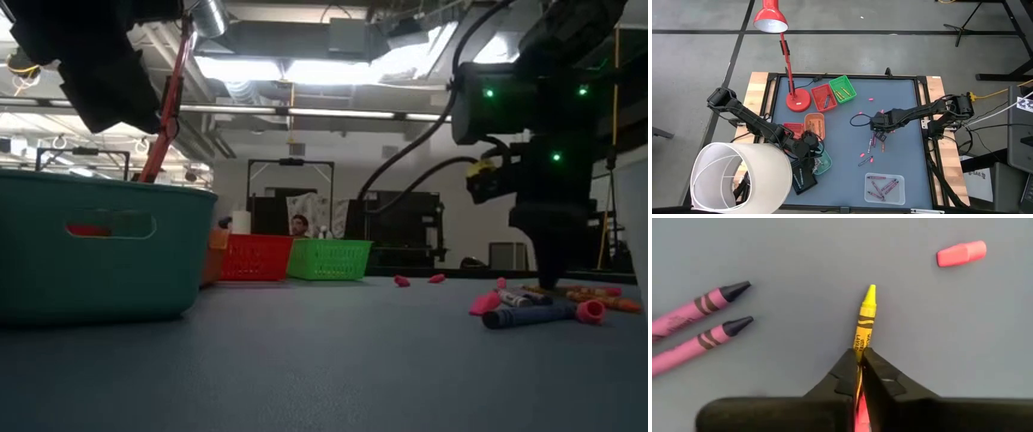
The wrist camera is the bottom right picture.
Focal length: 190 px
Relative to the camera, the yellow crayon at pixel (864, 319) sits at a depth of eleven centimetres.
The distance from the camera to the blue-grey table at pixel (801, 254) is ten centimetres.
Depth comparison of the short pink stub at pixel (961, 254) and pixel (850, 381): the farther is the short pink stub at pixel (961, 254).
